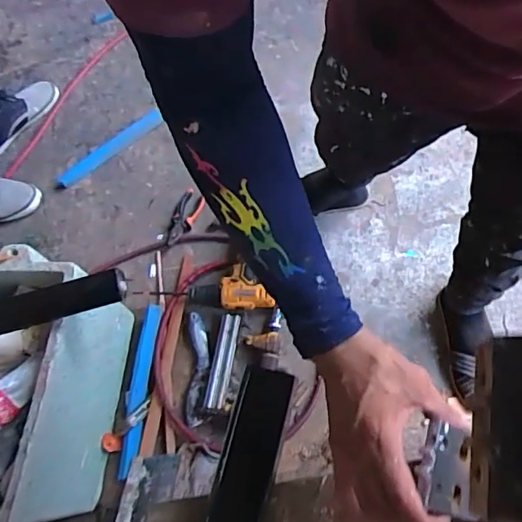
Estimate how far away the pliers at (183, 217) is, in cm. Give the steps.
Edges: (194, 192), (166, 245)
Physical span across the line of sight ≈ 14.4 cm
Span in pixels = √((194 − 166)² + (245 − 192)²) = 60 px
Focal length ≈ 510 px
Distance = focal length × physical span ÷ span in pixels = 510 × 14.4 ÷ 60 = 122.4 cm
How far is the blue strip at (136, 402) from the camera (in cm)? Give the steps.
Edges: (151, 303), (122, 480)
Physical span across the line of sight ≈ 37.5 cm
Span in pixels = √((151 − 122)² + (480 − 303)²) = 179 px
Distance = focal length × physical span ÷ span in pixels = 510 × 37.5 ÷ 179 = 106.8 cm
